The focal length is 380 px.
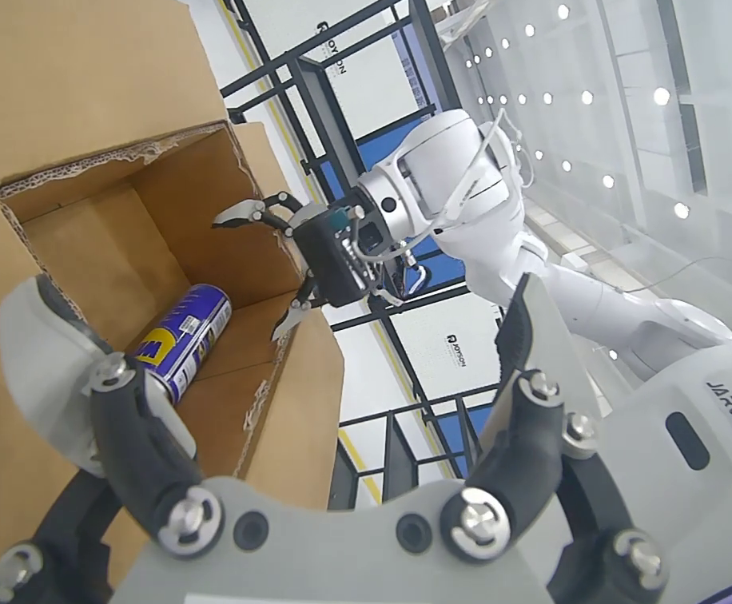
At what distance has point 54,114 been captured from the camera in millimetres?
179

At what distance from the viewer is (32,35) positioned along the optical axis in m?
0.17

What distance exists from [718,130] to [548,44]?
230.5 cm

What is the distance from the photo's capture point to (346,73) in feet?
8.95

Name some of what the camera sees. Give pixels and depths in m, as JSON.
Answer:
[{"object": "can", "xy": [187, 342], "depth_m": 0.379}]

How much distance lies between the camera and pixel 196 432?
1.063 ft

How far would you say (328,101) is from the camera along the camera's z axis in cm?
115.8

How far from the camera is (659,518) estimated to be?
387mm

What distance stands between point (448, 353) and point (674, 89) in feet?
12.54

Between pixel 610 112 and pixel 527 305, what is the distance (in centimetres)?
587.7

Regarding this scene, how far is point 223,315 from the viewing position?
0.45m

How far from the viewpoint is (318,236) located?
25.8cm

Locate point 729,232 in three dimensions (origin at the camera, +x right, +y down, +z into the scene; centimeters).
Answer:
(400.7, -74.8, 422.9)

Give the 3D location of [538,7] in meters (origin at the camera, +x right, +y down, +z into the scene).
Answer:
(2.293, -3.851, 4.687)

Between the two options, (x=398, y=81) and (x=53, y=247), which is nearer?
(x=53, y=247)

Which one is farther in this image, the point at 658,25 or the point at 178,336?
the point at 658,25

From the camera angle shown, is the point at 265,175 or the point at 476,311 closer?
the point at 265,175

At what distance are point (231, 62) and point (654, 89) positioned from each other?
452.5cm
